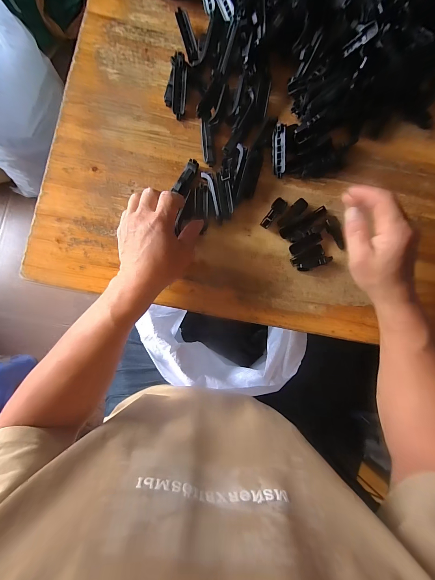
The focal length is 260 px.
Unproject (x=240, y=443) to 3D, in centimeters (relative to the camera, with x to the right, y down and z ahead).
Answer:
(2.6, 17.3, 29.8)

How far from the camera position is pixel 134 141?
0.385 meters

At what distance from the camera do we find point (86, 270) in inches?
14.46

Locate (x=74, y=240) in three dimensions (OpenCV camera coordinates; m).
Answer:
(-0.200, -0.069, 0.368)

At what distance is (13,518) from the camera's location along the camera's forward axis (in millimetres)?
192

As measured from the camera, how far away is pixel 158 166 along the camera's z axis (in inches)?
15.19

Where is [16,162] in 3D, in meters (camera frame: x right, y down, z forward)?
(-0.638, -0.406, 0.837)

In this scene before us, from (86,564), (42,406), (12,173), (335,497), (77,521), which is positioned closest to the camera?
(86,564)

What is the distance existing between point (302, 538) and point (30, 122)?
1.085m

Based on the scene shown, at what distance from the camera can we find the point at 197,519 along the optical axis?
0.660 ft

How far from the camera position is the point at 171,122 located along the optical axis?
39.1 cm

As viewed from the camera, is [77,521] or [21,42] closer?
[77,521]

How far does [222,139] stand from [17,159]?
0.794 metres

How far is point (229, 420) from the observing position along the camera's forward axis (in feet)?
1.116

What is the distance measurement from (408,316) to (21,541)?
15.18 inches

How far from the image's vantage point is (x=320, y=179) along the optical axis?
0.403 m

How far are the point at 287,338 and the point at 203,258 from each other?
21.5 cm

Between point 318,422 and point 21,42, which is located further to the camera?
point 21,42

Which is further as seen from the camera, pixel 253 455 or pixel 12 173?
pixel 12 173

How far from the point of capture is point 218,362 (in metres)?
0.547

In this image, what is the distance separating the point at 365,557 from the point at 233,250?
33.2 cm

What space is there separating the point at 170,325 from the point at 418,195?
48.0 cm

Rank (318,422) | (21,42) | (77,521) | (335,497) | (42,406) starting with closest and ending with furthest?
(77,521) < (335,497) < (42,406) < (318,422) < (21,42)
